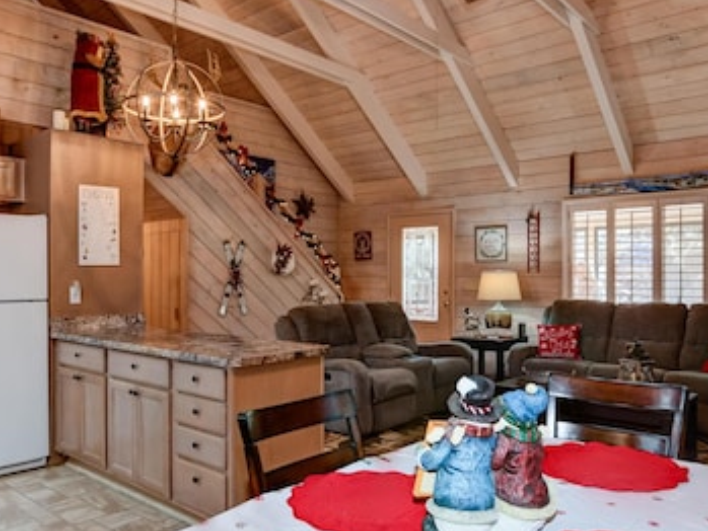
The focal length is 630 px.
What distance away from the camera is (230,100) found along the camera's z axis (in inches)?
275

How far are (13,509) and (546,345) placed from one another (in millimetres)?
4453

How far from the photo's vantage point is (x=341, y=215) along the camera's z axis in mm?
8404

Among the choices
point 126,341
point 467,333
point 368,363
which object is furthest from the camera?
point 467,333

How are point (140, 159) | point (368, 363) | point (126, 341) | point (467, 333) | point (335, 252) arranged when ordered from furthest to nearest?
point (335, 252) → point (467, 333) → point (368, 363) → point (140, 159) → point (126, 341)

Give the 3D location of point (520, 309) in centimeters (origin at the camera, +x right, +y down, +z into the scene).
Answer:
(178, 47, 688)

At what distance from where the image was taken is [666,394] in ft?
6.66

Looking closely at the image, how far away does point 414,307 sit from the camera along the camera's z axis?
25.3 feet

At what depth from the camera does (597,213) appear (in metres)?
6.39

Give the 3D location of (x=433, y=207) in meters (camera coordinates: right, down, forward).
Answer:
(0.93, -0.70, 7.55)

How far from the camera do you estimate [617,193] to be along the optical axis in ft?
20.4

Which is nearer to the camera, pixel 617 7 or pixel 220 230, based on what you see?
pixel 617 7

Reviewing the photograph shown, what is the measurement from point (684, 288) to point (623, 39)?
2.33 meters

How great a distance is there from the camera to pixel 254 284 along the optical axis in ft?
22.1

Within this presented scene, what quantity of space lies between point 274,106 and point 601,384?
19.3 feet

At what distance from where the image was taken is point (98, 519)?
10.4 feet

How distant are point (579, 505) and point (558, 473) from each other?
223mm

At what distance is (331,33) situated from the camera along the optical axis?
6344mm

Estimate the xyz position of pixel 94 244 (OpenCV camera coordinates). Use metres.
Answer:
(-1.83, -0.15, 4.32)

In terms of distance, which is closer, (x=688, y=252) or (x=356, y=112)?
(x=688, y=252)

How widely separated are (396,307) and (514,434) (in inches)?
197

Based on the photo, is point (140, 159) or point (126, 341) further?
point (140, 159)

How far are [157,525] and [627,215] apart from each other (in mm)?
5107
